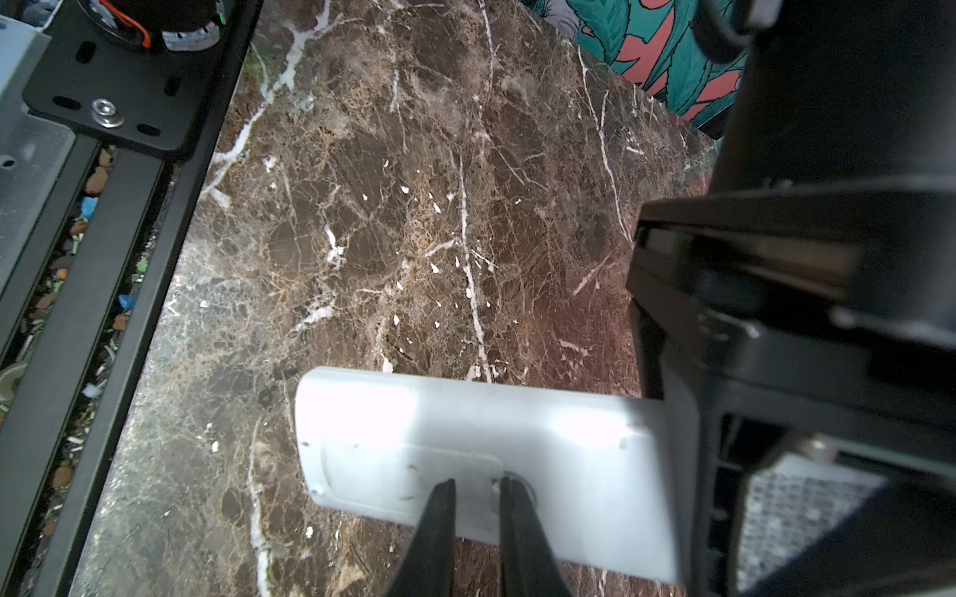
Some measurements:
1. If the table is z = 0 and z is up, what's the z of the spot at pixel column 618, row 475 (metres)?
0.182 m.
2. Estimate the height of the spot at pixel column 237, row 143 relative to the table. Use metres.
0.000 m.
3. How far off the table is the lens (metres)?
0.249 m.
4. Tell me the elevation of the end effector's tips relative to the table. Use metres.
0.156 m.
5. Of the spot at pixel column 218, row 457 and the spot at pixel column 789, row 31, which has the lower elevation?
The spot at pixel column 218, row 457.
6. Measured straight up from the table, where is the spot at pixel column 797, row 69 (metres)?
0.236 m.
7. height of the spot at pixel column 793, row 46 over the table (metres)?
0.236 m.
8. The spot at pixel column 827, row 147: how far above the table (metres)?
0.236 m.
